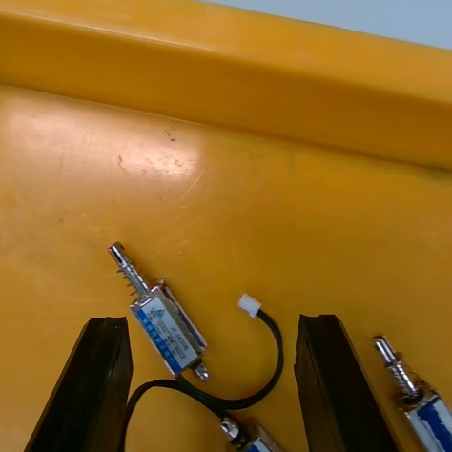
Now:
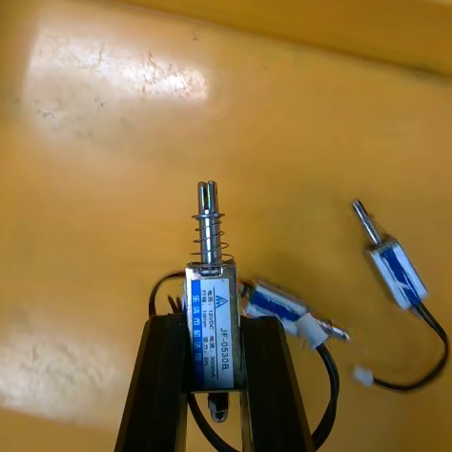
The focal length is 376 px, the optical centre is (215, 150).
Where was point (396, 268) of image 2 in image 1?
[442, 435]
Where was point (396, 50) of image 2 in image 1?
[408, 148]
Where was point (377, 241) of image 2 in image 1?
[410, 393]
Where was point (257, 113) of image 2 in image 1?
[248, 225]
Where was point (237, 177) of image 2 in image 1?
[226, 307]
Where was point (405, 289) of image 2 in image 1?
out of view
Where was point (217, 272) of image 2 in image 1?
moved
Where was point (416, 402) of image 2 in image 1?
out of view
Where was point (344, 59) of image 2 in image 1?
[347, 157]
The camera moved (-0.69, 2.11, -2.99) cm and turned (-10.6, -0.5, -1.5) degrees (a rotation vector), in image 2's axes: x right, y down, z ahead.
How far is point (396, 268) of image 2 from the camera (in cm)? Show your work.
Same point in image 1: (442, 435)
Lens distortion: small
Without the rotation = (442, 435) rotated by (10.6, 0.5, 1.5) degrees = (415, 344)
Parallax in y = 344 − 268 = 76 px
Pixels from centre = 344 − 150 = 194 px
Depth = (focal length × move down − pixels from centre × move ahead) / parallax = (376 × 2.11 − 194 × (-2.99)) / 76 = (793.36 − (-580.06)) / 76 = 1373.42 / 76 = 18.1 cm
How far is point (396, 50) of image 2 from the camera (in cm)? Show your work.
Same point in image 1: (408, 148)
Lens distortion: small
Without the rotation = (408, 148) rotated by (10.6, 0.5, 1.5) degrees = (416, 83)
Parallax in y = 83 − 50 = 33 px
Pixels from centre = 83 − 150 = -67 px
Depth = (focal length × move down − pixels from centre × move ahead) / parallax = (376 × 2.11 − (-67) × (-2.99)) / 33 = (793.36 − 200.33) / 33 = 593.03 / 33 = 18.0 cm
